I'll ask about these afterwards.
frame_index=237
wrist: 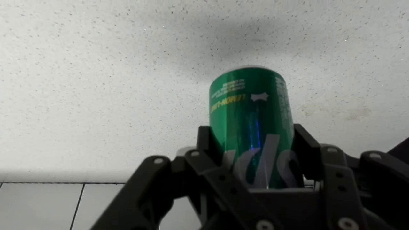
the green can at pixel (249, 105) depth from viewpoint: 0.141 m
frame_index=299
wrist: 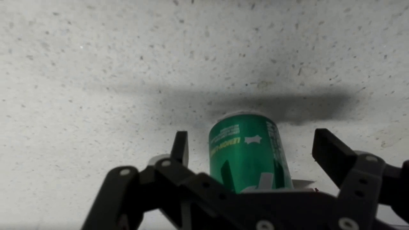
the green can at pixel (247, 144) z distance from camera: 0.158 m
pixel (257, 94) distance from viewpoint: 0.166 m
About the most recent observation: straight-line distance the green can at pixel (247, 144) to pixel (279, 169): 0.026 m
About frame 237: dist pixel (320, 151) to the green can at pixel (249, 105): 0.046 m
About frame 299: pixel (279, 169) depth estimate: 0.150 m
